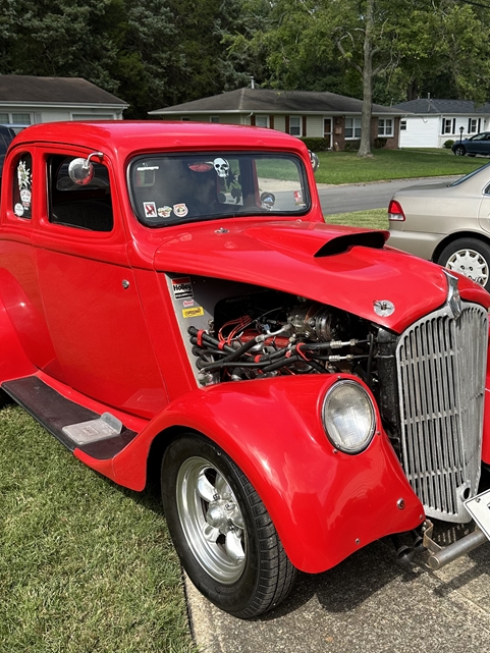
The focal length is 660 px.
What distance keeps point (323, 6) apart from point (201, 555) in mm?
35703

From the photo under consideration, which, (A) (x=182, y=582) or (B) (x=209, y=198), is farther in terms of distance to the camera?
(B) (x=209, y=198)

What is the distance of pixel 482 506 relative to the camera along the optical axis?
262 centimetres

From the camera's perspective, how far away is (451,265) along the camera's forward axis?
7.03 metres

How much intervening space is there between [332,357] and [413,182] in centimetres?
2380

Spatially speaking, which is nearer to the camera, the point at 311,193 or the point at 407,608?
the point at 407,608

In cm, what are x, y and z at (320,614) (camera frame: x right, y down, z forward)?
(31, 118, 266)

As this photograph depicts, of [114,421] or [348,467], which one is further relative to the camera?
[114,421]

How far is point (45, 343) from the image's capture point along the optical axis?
4.41 meters

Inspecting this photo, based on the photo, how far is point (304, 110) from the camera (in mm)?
42234

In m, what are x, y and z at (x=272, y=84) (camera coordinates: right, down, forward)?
(1.74, -14.84, 41.32)

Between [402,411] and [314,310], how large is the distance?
2.00ft

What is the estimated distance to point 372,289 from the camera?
268 centimetres

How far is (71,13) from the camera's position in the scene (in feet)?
138

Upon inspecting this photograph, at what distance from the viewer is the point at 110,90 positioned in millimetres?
45017

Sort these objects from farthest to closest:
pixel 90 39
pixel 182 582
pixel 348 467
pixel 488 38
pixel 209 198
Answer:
pixel 90 39
pixel 488 38
pixel 209 198
pixel 182 582
pixel 348 467

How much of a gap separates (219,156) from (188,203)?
1.17 feet

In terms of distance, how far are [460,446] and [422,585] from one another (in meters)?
0.64

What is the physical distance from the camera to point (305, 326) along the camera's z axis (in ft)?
9.47

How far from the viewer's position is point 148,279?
3.29m

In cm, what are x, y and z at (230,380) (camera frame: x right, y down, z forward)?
(-6, 26, 314)

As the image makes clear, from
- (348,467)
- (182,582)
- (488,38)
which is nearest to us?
(348,467)

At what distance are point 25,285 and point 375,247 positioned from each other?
2418mm
